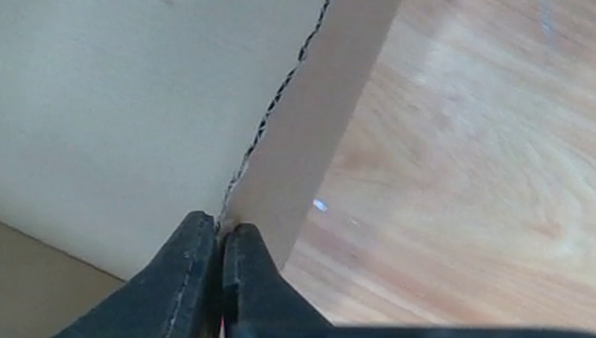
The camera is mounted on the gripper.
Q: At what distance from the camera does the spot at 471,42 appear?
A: 0.233 meters
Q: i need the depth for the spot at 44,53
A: 0.248 meters
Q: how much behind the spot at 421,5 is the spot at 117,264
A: 0.043 meters
